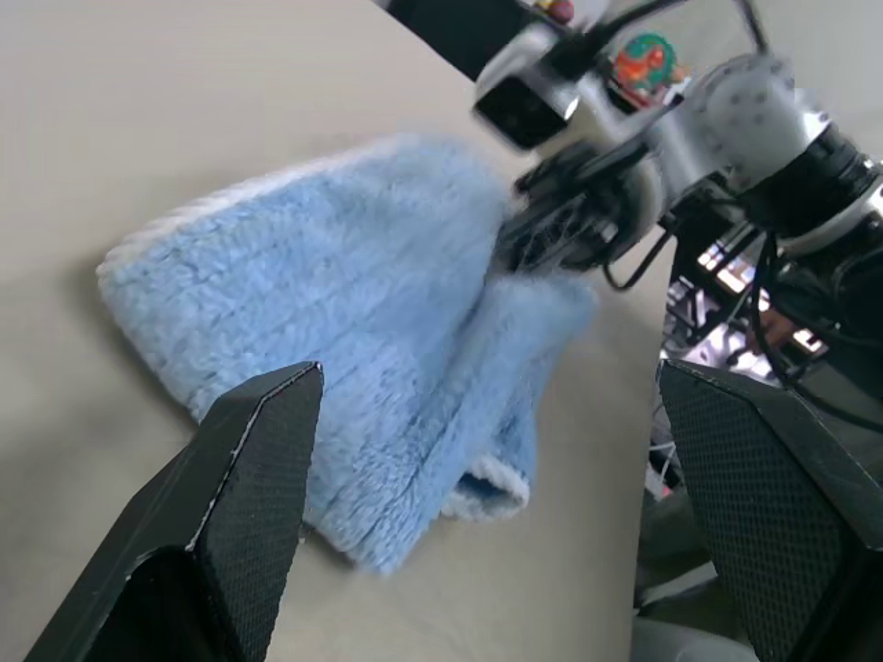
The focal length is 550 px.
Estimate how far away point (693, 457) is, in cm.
9.0
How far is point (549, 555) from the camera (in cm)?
20.5
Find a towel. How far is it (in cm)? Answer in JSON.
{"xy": [348, 261], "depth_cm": 19.2}
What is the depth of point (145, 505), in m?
0.062
